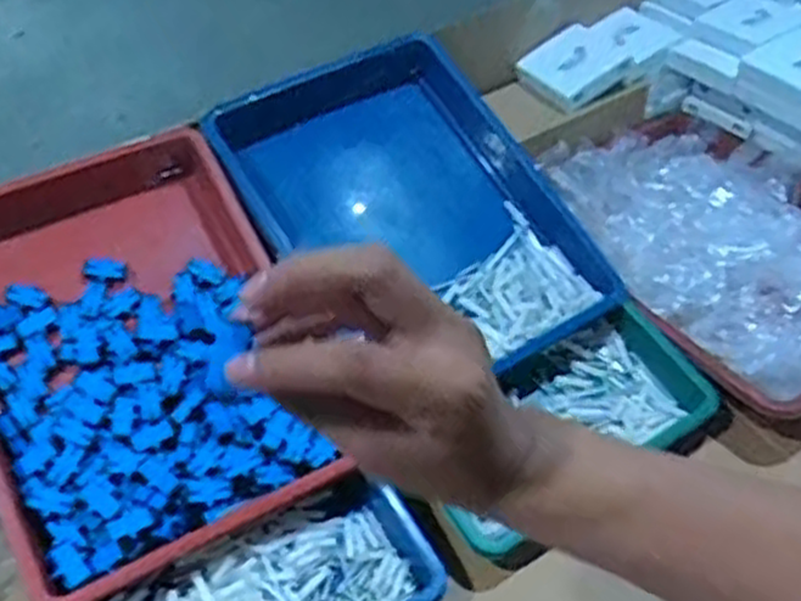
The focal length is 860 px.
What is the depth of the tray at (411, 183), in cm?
72.1
